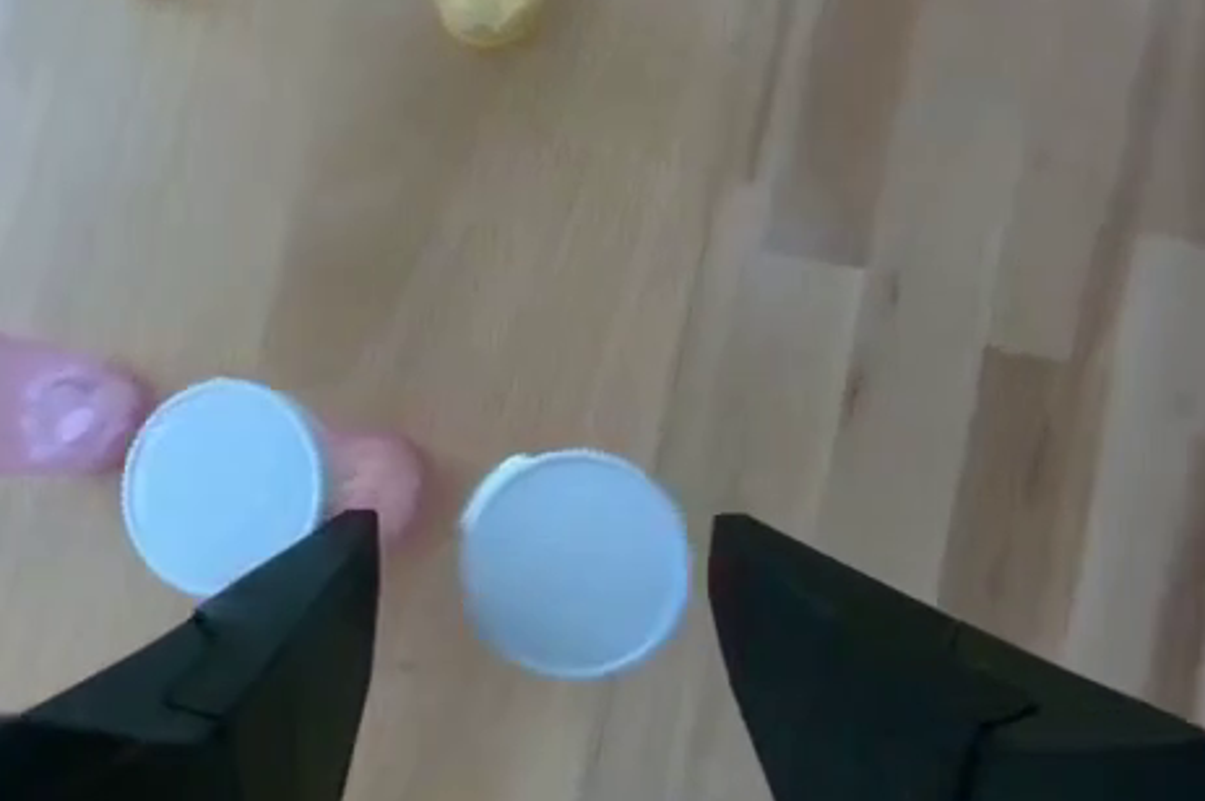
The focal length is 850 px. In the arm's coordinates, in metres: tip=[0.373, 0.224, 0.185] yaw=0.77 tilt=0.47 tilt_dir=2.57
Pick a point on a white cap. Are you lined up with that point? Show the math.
White cap: pixel (227, 477)
Going straight down, the gripper lands at: (569, 539)
Error right in the image ≈ -0.040 m
Error up in the image ≈ 0.010 m
Image right, in the arm's axes = (cos(yaw), sin(yaw)) = (cos(0.77), sin(0.77)) = (0.718, 0.696)
Image up, in the arm's axes = (-sin(yaw), cos(yaw)) = (-0.696, 0.718)
Move = error right × image right + error up × image up = -0.040 × (0.718, 0.696) + 0.010 × (-0.696, 0.718) = (-0.036, -0.021) m
New position = tip + move = (0.373, 0.224) + (-0.036, -0.021) = (0.337, 0.203) m
Distance to move = √((-0.036)² + (-0.021)²) = 0.042 m
Lined up (within 0.02 m)? 0.042 ≥ 0.02, so no
